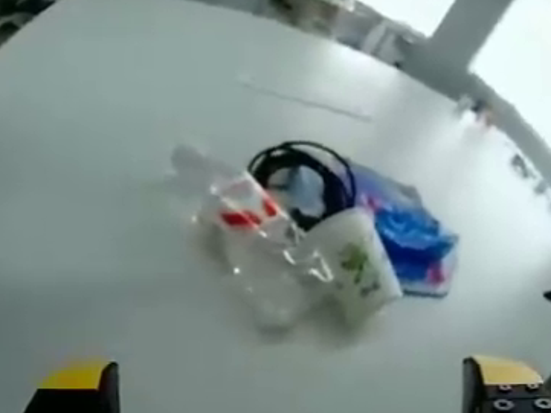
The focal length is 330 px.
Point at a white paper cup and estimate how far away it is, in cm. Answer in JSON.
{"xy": [344, 240], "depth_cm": 25.2}
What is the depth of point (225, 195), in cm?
23.8
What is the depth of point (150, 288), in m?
0.224
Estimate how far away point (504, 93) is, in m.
2.053
